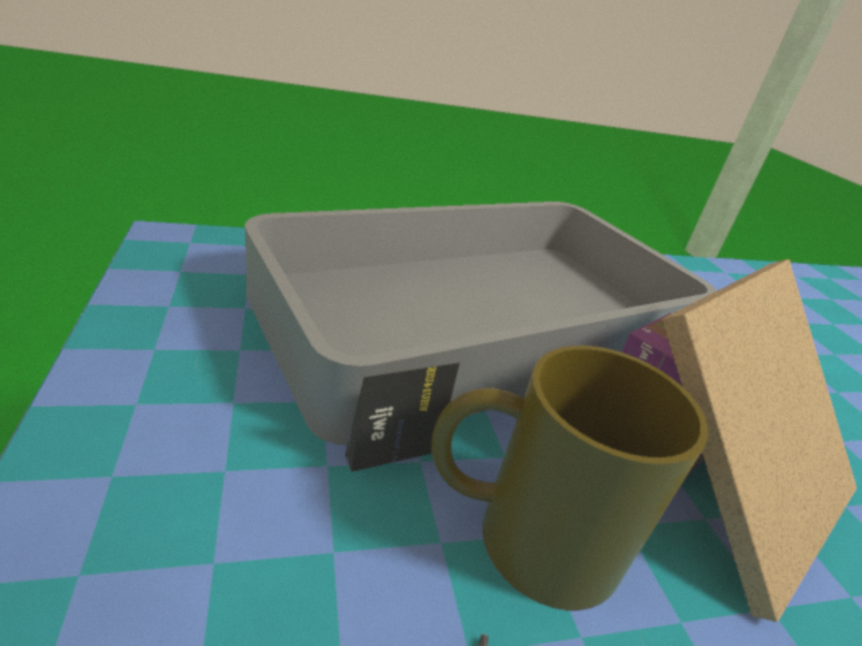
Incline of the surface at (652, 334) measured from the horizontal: 0°
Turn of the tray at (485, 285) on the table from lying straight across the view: 29°
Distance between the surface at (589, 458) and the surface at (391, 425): 12.1 cm
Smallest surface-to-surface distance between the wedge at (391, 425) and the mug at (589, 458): 3.0 cm
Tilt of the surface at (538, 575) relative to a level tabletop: 90°
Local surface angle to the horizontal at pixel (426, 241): 90°
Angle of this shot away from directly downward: 58°
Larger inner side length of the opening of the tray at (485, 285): 33.2 cm
